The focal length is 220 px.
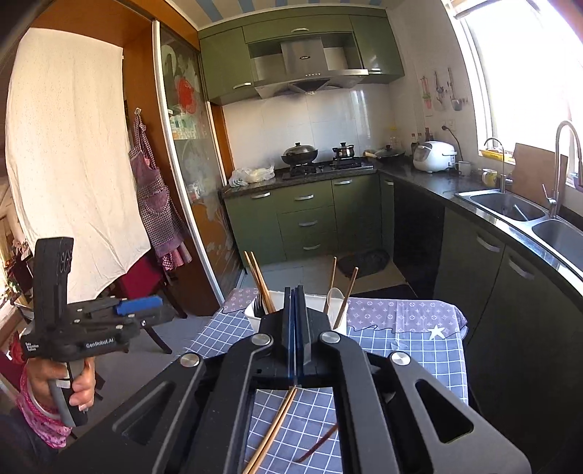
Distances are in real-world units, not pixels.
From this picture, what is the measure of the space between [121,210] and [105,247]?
0.243 meters

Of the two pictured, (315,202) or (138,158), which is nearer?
(138,158)

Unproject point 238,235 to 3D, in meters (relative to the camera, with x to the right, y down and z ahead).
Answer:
(-0.442, -0.046, 1.905)

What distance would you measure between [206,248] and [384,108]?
7.009ft

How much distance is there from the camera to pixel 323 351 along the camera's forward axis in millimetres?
80

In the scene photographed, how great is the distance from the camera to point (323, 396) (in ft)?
1.015

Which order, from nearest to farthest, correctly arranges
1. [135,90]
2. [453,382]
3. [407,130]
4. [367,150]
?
[453,382] → [135,90] → [407,130] → [367,150]

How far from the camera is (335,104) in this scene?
1.888 m

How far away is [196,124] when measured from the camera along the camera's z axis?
141.1 cm

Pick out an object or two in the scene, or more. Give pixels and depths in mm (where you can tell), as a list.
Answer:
- holder (251, 314): 317 mm
- dark chopstick (317, 444)

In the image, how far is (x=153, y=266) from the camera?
1361 millimetres

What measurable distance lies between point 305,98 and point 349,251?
5.005 ft

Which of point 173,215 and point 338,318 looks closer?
point 338,318

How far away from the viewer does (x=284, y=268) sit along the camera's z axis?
2048mm

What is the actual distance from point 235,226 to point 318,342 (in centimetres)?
185.0

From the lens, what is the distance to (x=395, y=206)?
145.4 cm

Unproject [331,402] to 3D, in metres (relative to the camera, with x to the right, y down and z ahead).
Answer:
(0.070, 0.266, 0.295)

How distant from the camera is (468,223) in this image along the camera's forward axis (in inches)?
26.44
